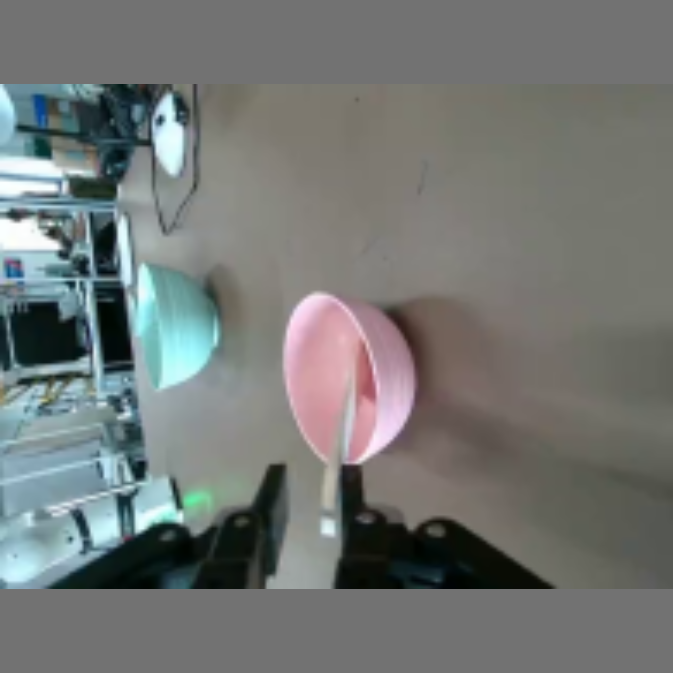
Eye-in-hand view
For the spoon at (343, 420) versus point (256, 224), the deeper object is point (256, 224).
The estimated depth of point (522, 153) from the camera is twenty centimetres.
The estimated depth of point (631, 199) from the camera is seventeen centimetres.
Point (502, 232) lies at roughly twenty-two centimetres from the camera.
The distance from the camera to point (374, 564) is eight centimetres.
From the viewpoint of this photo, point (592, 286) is eighteen centimetres away.
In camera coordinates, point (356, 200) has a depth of thirty-two centimetres.
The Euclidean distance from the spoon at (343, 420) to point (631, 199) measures seventeen centimetres.
